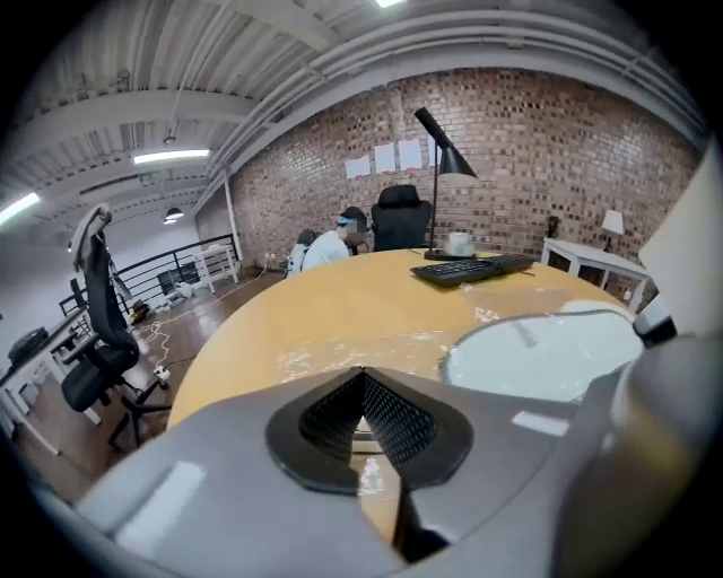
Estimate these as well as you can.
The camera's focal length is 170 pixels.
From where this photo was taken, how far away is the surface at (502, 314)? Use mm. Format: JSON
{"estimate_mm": 238}
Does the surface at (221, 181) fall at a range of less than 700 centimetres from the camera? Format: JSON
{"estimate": true}
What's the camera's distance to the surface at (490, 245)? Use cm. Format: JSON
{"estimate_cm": 134.9}
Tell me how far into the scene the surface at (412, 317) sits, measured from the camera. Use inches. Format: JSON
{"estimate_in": 10.6}
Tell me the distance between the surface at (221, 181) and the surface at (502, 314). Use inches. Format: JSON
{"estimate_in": 210.8}
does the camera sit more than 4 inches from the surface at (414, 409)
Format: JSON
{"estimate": false}
